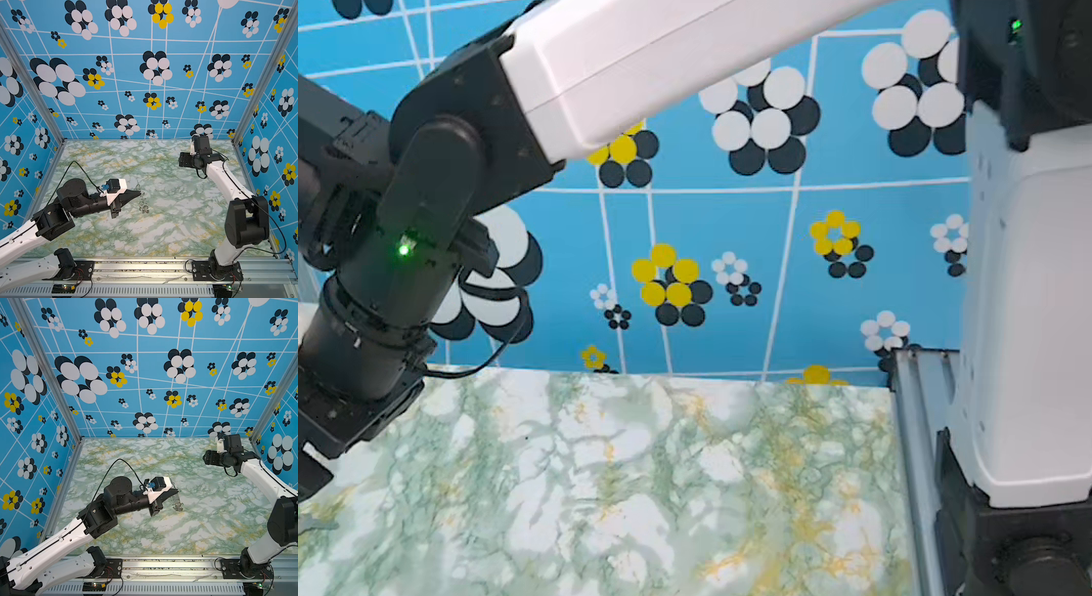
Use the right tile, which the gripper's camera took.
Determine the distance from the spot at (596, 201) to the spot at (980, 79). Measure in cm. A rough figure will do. approx 48 centimeters
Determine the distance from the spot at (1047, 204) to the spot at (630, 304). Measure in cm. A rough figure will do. approx 54 centimeters
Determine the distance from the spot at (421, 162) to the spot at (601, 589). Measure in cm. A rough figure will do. approx 37 centimeters
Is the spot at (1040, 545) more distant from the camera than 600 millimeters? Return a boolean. False
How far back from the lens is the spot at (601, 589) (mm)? It's roughly 523 millimeters from the lens.
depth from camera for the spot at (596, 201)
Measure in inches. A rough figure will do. Its depth is about 29 inches.
